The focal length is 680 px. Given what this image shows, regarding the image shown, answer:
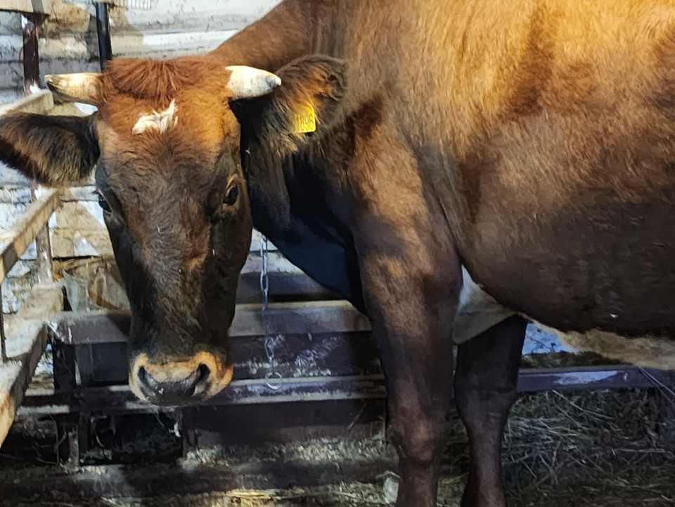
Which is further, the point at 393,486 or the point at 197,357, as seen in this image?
the point at 393,486

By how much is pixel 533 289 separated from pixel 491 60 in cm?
56

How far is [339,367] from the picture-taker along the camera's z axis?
8.77 ft

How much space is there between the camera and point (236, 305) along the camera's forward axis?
8.03 ft

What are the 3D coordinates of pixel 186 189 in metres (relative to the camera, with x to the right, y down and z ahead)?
(-0.33, -0.14, 1.47)

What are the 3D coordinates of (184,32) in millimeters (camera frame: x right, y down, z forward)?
(-693, -999, 3072)

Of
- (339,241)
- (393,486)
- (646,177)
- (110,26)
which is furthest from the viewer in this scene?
(110,26)

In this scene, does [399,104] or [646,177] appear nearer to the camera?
[646,177]

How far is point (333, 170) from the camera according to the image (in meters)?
1.85

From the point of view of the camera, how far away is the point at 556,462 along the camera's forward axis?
2729 mm

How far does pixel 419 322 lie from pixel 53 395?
4.53 feet

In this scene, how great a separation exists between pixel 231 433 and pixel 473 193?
155cm

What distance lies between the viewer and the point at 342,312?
235cm

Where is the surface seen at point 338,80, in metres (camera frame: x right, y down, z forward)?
(0.00, -0.43, 1.70)

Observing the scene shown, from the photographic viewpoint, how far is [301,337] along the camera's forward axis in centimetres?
262

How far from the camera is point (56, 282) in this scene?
2650 mm

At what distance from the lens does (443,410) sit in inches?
74.9

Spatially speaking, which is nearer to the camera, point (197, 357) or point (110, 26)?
point (197, 357)

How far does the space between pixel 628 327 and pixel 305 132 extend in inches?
37.1

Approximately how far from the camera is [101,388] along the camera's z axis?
2.38 m

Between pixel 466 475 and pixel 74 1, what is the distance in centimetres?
260

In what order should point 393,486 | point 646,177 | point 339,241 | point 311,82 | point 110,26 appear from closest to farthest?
point 646,177
point 311,82
point 339,241
point 393,486
point 110,26

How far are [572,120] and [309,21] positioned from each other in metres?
0.89
